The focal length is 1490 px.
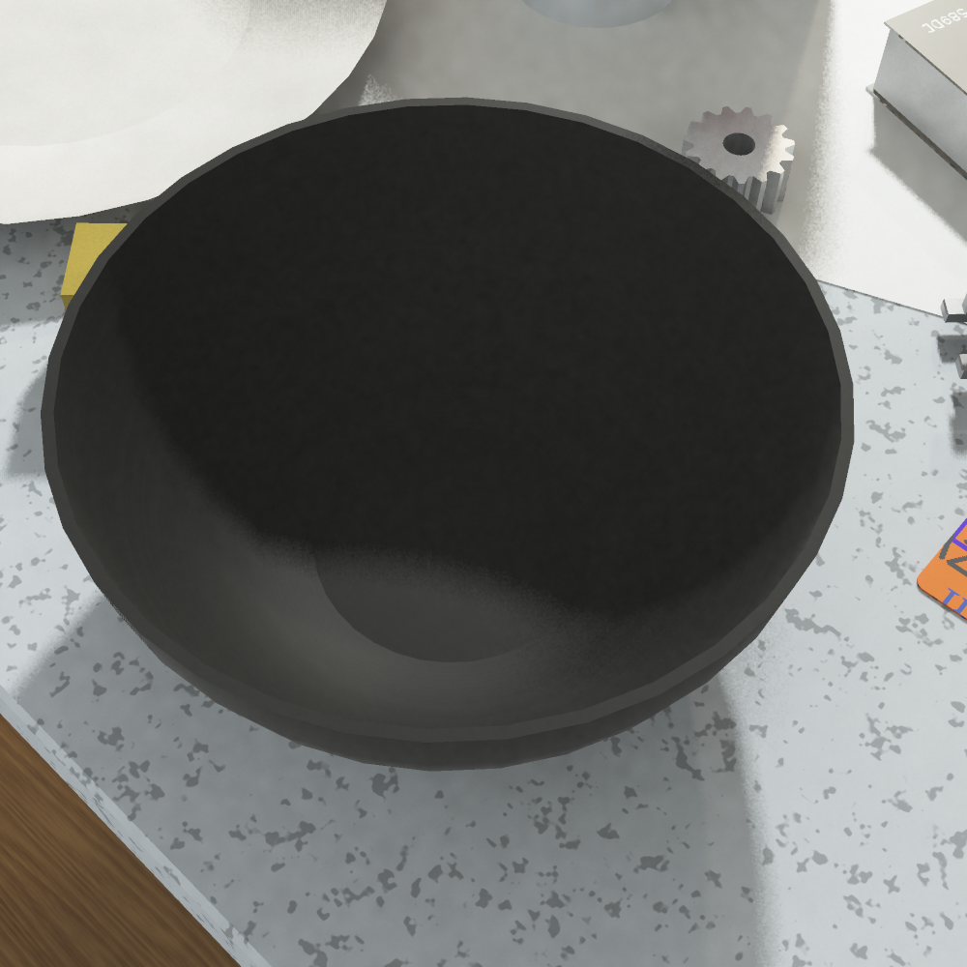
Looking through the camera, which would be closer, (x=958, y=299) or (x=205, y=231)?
(x=205, y=231)

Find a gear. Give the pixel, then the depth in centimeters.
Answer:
(743, 154), 49.2 centimeters

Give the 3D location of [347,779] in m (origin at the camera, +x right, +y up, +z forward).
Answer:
(-0.034, -0.075, 0.378)

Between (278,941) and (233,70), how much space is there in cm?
30.4

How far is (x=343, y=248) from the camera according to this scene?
0.43m

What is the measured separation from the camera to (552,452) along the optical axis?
16.94 inches

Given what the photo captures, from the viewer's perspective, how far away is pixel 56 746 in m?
0.38

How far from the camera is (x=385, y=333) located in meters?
0.44

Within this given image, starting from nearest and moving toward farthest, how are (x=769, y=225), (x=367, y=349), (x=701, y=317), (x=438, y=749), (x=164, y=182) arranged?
(x=438, y=749)
(x=769, y=225)
(x=701, y=317)
(x=367, y=349)
(x=164, y=182)

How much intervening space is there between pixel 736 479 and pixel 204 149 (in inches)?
8.25

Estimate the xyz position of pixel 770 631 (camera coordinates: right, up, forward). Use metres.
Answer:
(0.077, -0.040, 0.403)

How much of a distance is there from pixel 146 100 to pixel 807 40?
23.6cm

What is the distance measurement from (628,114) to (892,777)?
250mm

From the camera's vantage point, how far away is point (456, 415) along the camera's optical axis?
0.44 m

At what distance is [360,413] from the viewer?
1.425 ft

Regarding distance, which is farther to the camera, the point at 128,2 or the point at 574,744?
the point at 128,2

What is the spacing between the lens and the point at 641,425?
0.42m

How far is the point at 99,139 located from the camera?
1.643 feet
